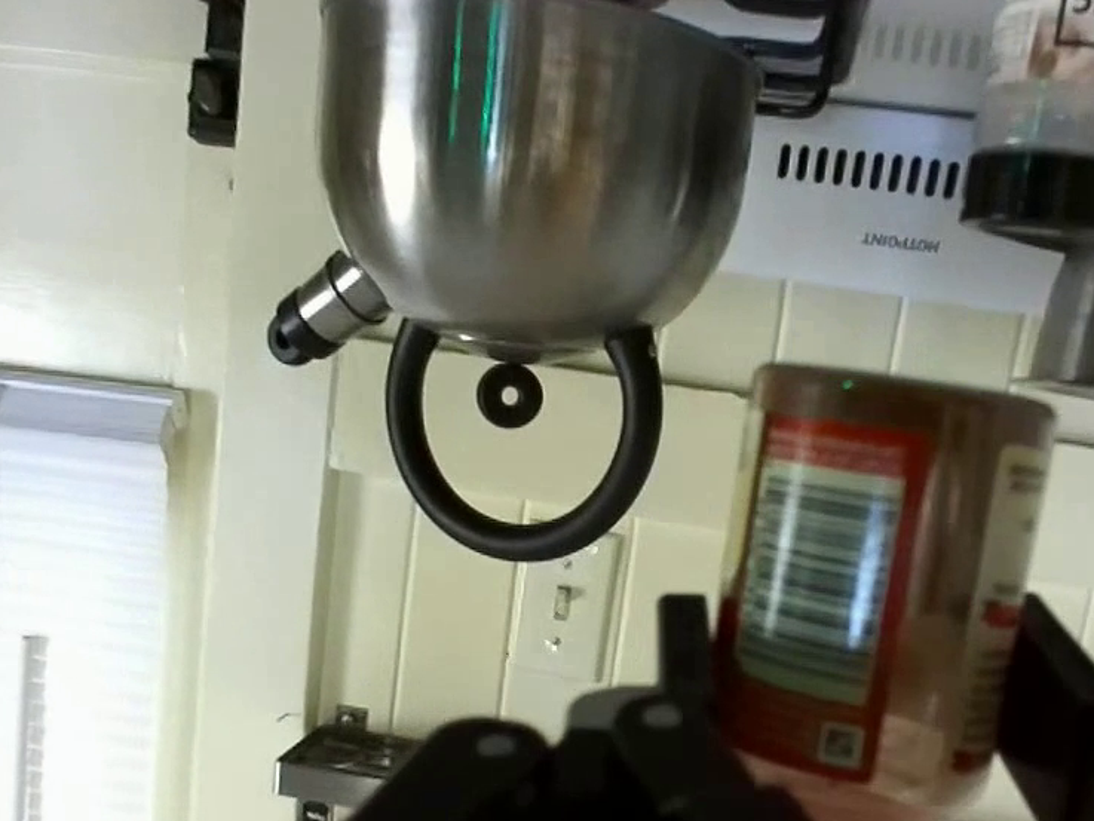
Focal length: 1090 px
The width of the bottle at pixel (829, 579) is 1.6 inches.
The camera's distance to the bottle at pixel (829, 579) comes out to 5.5 inches.
